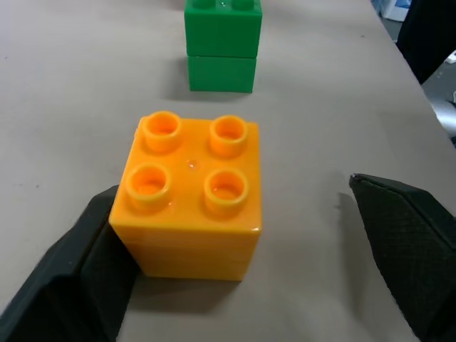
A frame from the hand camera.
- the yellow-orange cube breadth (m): 0.033
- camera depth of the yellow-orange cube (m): 0.063
